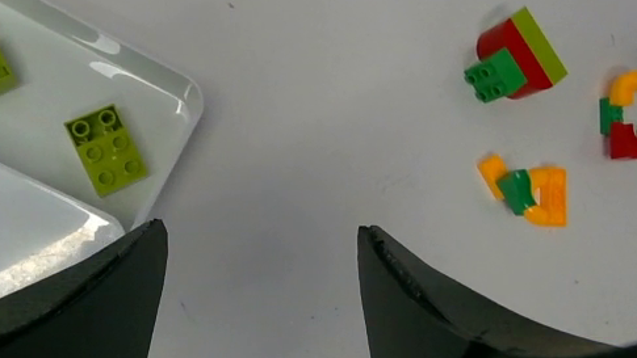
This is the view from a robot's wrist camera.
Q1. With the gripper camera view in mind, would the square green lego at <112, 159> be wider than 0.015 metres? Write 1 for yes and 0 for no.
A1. 1

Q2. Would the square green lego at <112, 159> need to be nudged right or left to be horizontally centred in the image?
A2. Right.

